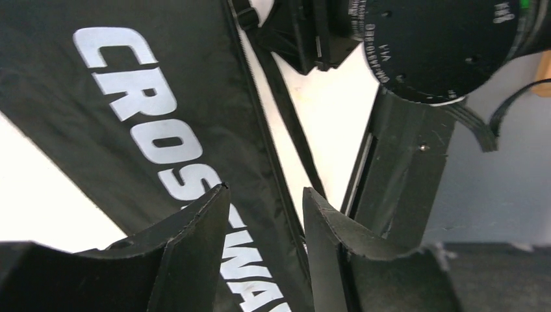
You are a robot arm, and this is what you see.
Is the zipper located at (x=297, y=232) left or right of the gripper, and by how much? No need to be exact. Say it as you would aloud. Right three centimetres.
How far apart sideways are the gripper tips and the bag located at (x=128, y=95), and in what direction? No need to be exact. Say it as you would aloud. Left twelve centimetres.
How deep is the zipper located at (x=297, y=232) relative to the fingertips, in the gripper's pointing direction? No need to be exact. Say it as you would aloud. Five centimetres.
